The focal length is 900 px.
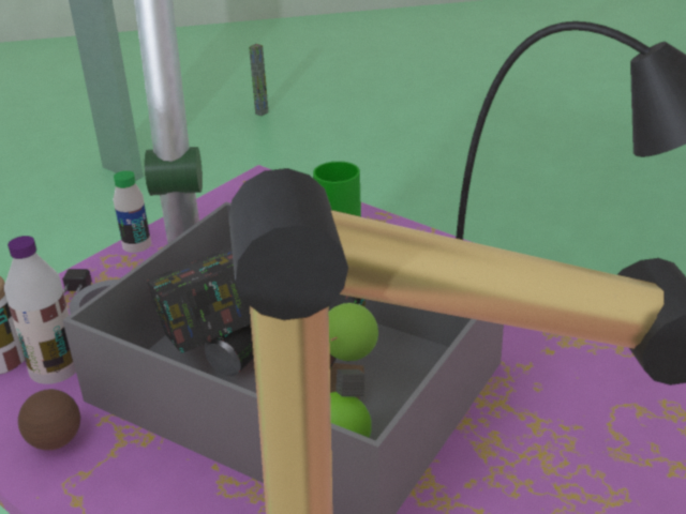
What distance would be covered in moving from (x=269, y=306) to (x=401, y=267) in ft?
0.272

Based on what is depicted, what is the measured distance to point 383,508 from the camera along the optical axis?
0.862 meters

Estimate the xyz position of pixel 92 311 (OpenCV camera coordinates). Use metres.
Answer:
(-0.286, 0.062, 1.020)

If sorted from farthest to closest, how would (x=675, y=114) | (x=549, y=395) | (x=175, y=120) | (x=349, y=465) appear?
(x=175, y=120)
(x=549, y=395)
(x=675, y=114)
(x=349, y=465)

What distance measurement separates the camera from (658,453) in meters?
0.956

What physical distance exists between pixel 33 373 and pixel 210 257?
25.7 centimetres

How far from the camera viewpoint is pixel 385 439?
82.0cm

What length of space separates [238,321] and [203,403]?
14.9cm

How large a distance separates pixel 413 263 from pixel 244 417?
0.417 m

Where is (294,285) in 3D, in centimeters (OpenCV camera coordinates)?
(-2.7, 1.6, 50.2)

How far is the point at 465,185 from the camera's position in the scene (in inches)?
44.69

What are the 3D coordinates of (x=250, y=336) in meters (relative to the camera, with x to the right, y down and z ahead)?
(-0.111, 0.096, 1.072)

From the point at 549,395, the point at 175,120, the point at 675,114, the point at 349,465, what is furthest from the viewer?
the point at 175,120

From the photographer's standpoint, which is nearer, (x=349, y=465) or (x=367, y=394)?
(x=349, y=465)

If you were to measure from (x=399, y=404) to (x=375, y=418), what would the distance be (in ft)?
0.116

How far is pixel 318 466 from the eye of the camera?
0.601 meters

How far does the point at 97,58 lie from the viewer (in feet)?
9.087

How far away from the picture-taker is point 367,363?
3.578 feet

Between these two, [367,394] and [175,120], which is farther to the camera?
[175,120]

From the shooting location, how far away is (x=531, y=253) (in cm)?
250.0

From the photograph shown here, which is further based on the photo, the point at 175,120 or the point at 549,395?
the point at 175,120

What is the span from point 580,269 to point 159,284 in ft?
1.870

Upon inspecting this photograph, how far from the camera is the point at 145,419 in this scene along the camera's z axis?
1.000 metres
